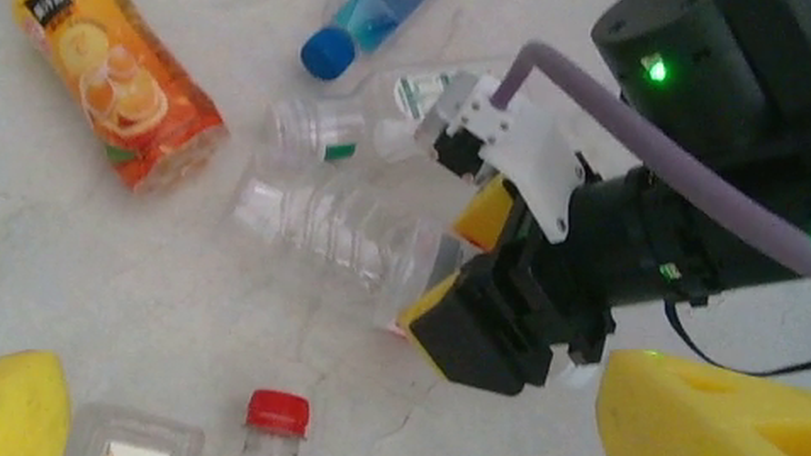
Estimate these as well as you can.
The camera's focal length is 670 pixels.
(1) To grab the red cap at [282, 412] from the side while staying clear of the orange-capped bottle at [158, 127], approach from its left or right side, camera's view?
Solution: right
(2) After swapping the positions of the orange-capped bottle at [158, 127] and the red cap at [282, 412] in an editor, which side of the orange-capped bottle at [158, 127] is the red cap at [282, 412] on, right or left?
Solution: left
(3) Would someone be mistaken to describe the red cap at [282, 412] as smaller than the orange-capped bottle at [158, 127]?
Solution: no
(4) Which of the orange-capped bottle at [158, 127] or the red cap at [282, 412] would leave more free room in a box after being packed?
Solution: the red cap
